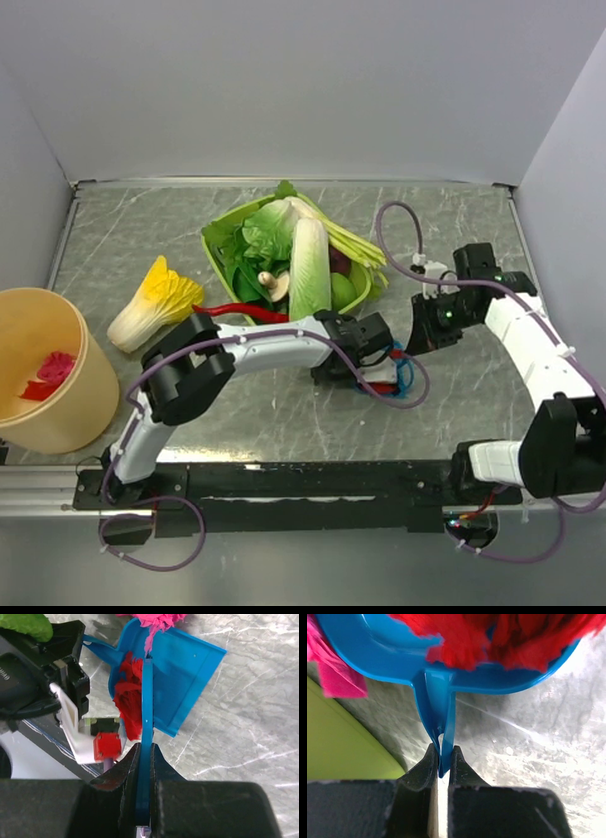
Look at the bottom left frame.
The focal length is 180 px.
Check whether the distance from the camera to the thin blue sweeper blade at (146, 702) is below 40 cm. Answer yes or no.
Yes.
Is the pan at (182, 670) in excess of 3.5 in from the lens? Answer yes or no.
Yes.
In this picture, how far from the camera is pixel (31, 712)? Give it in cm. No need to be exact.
Roughly 14 cm.
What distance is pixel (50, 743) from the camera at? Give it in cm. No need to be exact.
That's 40 cm.
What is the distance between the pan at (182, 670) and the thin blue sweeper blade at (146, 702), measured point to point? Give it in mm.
Estimated: 97 mm.
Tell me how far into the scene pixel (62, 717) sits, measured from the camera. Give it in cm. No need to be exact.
Pixel (62, 717) sits about 15 cm away.
